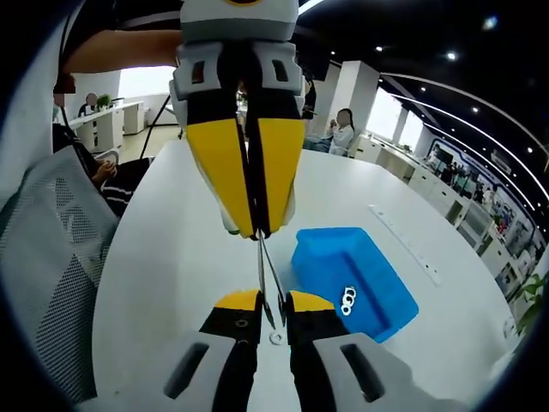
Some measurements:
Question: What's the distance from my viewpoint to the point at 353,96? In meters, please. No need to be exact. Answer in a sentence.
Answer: The z-distance from the camera to the point at 353,96 is 3.18 m.

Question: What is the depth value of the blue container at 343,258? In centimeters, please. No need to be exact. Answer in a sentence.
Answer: The blue container at 343,258 lies at roughly 28 cm from the camera.

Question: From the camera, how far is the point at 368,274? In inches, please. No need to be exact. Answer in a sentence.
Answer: The range from the camera to the point at 368,274 is 9 in.

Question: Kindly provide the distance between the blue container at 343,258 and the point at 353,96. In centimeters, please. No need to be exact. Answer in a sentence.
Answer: In the real scene, the blue container at 343,258 and the point at 353,96 are separated by 420 cm, point to point.

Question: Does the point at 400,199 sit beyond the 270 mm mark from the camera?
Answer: yes

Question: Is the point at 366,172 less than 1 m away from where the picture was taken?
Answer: yes

